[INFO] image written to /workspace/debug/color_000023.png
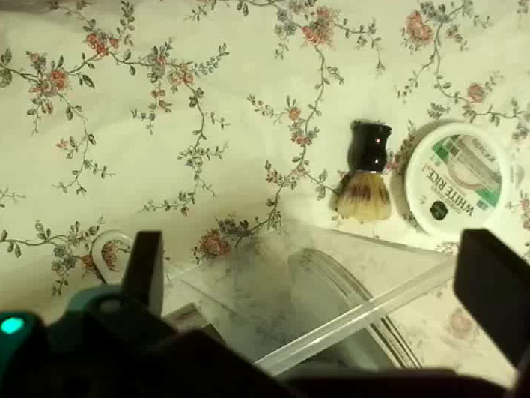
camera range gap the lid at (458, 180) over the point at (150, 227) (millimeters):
102
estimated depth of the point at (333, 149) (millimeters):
604
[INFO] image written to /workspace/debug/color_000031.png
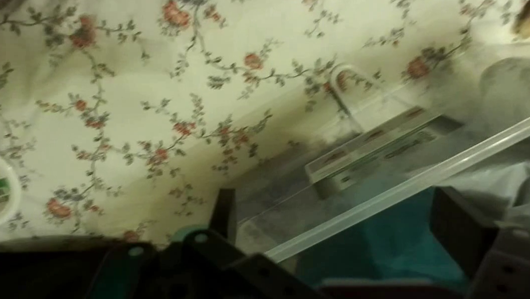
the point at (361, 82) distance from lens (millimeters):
511
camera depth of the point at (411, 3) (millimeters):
479
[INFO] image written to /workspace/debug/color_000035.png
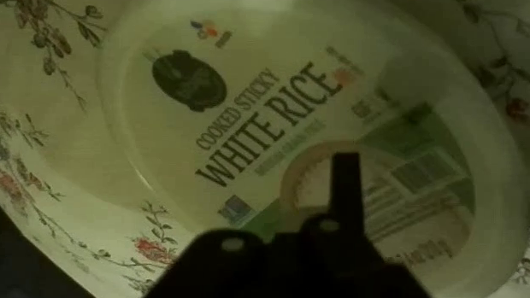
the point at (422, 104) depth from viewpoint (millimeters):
155
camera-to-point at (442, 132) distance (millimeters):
157
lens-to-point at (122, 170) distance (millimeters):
280
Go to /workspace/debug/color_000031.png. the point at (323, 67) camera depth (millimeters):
500
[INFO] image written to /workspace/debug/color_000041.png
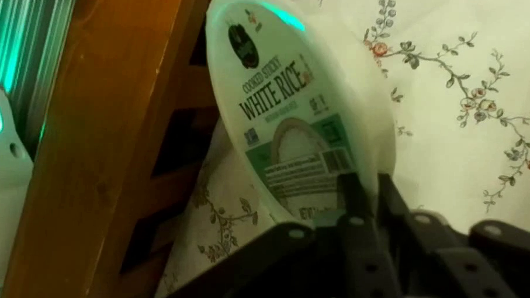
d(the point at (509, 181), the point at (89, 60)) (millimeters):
284
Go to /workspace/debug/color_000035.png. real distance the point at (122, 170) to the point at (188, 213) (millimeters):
48
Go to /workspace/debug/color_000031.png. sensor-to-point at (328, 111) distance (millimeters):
522
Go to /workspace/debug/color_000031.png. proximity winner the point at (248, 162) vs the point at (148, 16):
point at (148, 16)
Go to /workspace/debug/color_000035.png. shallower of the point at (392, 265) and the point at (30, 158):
point at (392, 265)
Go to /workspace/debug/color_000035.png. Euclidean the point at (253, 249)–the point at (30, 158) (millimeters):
233
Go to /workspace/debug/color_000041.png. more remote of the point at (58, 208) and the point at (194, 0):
point at (58, 208)
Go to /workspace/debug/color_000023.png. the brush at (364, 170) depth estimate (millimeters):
604
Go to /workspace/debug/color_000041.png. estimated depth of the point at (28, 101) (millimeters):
321
